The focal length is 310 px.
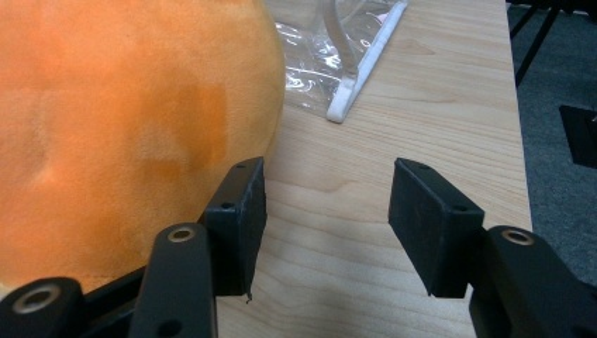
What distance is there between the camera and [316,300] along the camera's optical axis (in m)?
0.132

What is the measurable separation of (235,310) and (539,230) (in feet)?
3.220

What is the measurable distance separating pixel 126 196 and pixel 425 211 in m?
0.080

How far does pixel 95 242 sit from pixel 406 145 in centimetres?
16.7

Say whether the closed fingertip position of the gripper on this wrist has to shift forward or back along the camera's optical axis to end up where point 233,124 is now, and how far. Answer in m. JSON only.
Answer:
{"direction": "back", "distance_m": 0.023}

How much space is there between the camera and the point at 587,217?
2.789 ft

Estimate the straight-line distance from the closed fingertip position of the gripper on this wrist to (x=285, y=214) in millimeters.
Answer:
52

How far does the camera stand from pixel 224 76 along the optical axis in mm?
103

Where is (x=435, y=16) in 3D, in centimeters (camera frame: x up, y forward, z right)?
(15.2, 30.4, 13.8)

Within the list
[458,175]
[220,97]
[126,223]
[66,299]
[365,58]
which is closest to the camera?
[66,299]

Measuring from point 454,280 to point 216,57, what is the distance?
95 mm

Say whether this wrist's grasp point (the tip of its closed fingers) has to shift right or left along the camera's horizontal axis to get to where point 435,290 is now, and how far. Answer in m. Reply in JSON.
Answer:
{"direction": "right", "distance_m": 0.026}

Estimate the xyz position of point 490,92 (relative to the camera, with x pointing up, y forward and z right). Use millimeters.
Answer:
(56, 224, 142)

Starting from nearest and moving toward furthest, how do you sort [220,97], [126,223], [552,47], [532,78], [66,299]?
[66,299] → [126,223] → [220,97] → [532,78] → [552,47]

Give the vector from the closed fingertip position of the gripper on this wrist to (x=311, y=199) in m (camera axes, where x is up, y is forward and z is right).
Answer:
(-0.010, 0.052, -0.001)

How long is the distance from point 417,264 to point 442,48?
23.9 cm

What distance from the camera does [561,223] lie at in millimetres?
838

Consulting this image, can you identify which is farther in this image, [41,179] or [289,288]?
[289,288]

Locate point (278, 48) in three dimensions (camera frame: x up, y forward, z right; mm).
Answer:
(42, 107, -7)

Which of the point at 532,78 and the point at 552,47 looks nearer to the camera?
the point at 532,78

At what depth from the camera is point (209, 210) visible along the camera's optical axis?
0.226 feet

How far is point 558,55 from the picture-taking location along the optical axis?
4.540 ft

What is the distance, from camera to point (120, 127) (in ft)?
0.278

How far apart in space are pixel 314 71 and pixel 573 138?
1223mm

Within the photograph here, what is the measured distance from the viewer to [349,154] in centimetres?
18.5

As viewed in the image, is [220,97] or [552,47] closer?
[220,97]

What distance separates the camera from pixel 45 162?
81mm
